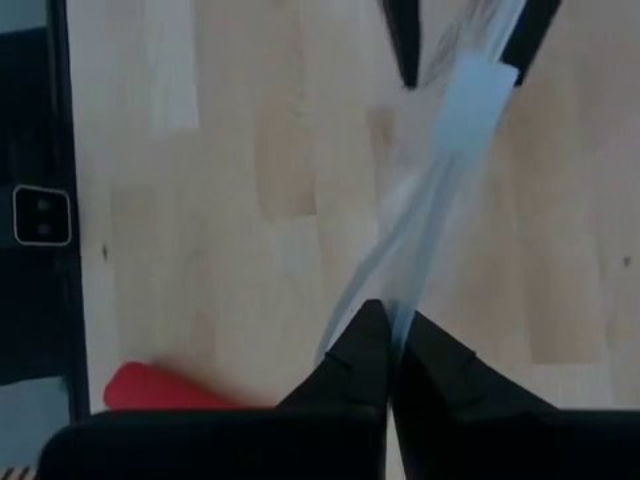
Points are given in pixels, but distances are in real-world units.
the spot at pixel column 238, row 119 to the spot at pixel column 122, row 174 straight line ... 11 centimeters
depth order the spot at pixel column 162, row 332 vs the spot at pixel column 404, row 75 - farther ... the spot at pixel column 162, row 332
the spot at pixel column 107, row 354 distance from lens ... 35 centimeters
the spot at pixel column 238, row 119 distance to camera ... 32 centimeters
